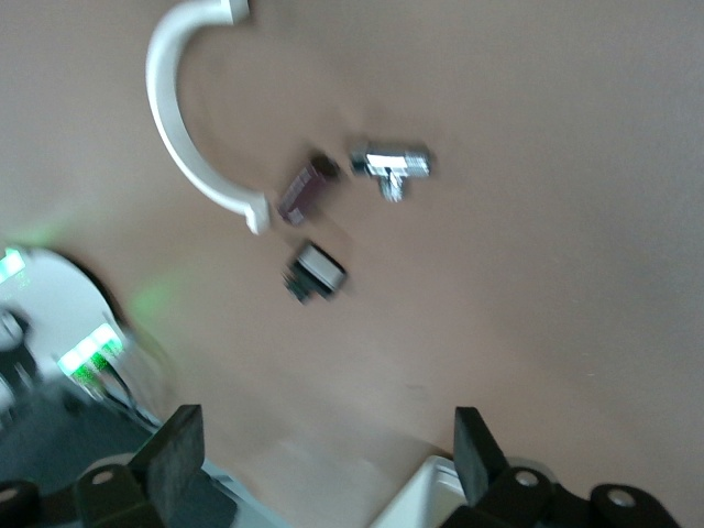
| range to the spot at pixel column 326, row 58 | 31 cm |
| line length the spot at pixel column 515, row 94 to the spot at pixel column 661, row 321 | 21 cm |
| the chrome fitting depth (from camera) | 31 cm |
